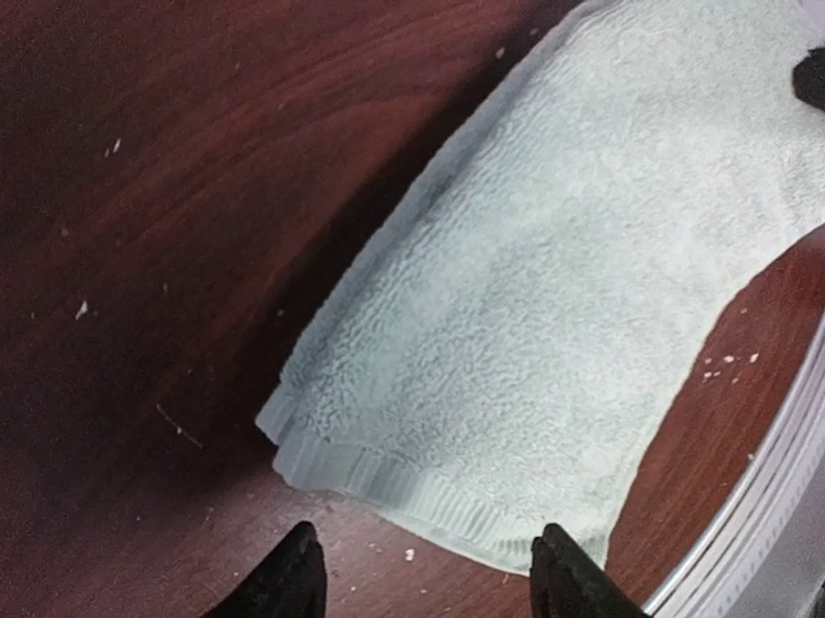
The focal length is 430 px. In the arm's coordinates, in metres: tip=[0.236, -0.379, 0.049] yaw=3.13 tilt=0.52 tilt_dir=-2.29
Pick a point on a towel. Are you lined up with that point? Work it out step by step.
Towel: at (480, 386)
Spot straight below the gripper: (383, 482)
Error right in the image ≈ 0.016 m
Error up in the image ≈ 0.036 m
Image right, in the arm's axes = (cos(yaw), sin(yaw)) = (cos(3.13), sin(3.13)) = (-1.000, 0.012)
Image up, in the arm's axes = (-sin(yaw), cos(yaw)) = (-0.012, -1.000)
Move = error right × image right + error up × image up = 0.016 × (-1.000, 0.012) + 0.036 × (-0.012, -1.000) = (-0.016, -0.036) m
Target = tip + move = (0.236, -0.379) + (-0.016, -0.036) = (0.220, -0.415) m
Length of the move = √((-0.016)² + (-0.036)²) = 0.039 m
Lined up (within 0.02 m)? 0.039 ≥ 0.02, so no
